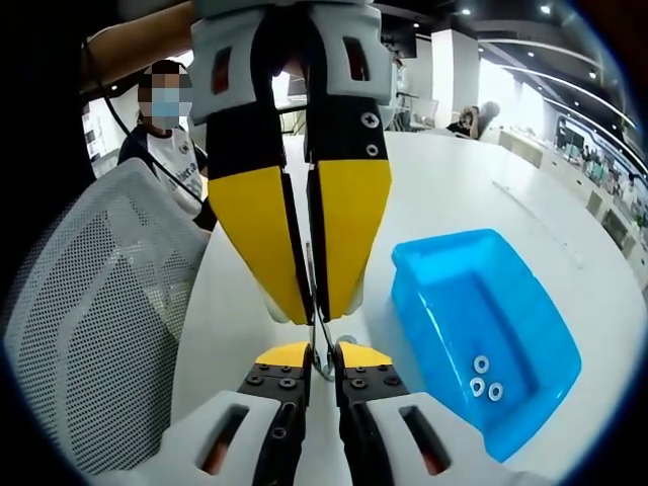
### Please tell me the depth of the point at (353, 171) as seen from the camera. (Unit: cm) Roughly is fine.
5 cm

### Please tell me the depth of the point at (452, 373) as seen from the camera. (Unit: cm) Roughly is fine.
9 cm

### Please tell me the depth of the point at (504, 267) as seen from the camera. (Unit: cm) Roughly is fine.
15 cm

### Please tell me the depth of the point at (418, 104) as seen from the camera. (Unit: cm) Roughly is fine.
274 cm

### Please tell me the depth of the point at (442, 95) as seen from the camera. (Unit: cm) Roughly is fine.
269 cm

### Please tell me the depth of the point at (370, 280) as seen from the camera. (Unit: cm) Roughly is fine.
20 cm

